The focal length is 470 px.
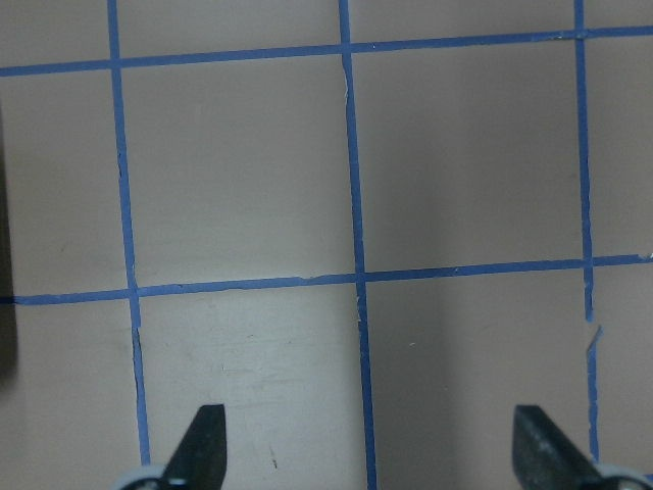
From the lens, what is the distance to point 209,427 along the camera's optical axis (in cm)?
13.0

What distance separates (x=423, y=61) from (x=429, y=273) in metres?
0.22

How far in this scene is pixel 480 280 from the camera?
1.649ft

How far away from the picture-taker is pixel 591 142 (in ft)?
1.63

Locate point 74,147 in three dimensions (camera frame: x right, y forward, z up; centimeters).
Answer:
(-27.0, 49.7, 10.2)

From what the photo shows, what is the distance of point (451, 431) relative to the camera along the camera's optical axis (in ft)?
1.67

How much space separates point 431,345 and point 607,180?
0.838ft

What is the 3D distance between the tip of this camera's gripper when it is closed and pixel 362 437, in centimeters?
38.2

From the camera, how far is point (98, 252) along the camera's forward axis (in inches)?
19.78

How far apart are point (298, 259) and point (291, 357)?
106 mm

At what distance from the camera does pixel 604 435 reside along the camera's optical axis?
0.51m

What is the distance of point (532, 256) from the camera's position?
501 mm

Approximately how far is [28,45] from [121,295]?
280mm

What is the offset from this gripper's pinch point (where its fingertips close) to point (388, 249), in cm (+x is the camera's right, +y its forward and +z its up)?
(4.9, 34.2, 5.3)

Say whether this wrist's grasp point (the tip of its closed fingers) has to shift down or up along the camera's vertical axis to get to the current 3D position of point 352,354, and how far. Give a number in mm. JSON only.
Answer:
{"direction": "down", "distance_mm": 60}

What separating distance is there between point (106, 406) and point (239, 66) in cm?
39.0

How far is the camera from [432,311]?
504 millimetres

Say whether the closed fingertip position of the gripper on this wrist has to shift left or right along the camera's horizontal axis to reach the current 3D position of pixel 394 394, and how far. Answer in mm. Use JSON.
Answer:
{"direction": "right", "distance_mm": 56}

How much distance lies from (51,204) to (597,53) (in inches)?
23.50

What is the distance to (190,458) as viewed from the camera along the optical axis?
0.12 metres

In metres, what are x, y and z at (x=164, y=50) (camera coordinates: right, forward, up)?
(-0.174, 0.493, 0.203)

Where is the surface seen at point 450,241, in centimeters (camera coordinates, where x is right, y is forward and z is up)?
(12.7, 50.1, 0.3)
